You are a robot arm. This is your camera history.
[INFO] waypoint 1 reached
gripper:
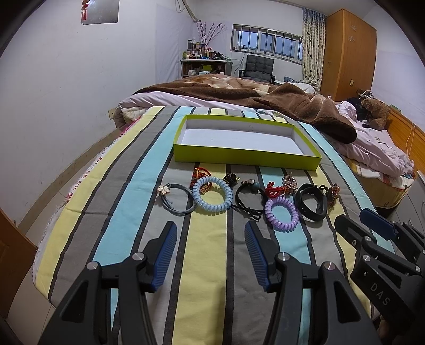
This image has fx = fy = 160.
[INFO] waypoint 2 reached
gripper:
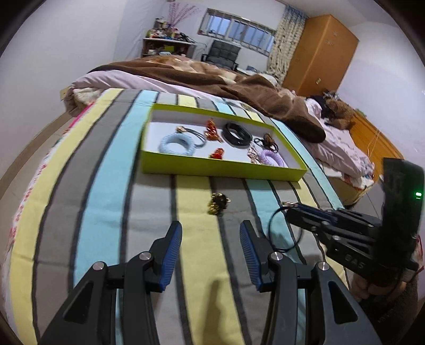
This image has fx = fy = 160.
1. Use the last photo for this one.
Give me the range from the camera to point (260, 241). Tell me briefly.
The z-distance from the camera to point (260, 241) is 0.090m.
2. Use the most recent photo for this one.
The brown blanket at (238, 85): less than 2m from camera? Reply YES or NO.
YES
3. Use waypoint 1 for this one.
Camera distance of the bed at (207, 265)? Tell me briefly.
The depth of the bed at (207, 265) is 0.149m.
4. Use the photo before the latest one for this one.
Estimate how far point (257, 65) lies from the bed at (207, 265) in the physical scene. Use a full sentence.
A string stretched from the bed at (207, 265) to point (257, 65) would measure 2.759m.
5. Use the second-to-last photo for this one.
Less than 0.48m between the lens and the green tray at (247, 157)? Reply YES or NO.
YES
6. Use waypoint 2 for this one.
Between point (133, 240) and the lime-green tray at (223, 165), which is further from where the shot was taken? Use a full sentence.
Of the lime-green tray at (223, 165) and point (133, 240), the camera is farther from the lime-green tray at (223, 165).
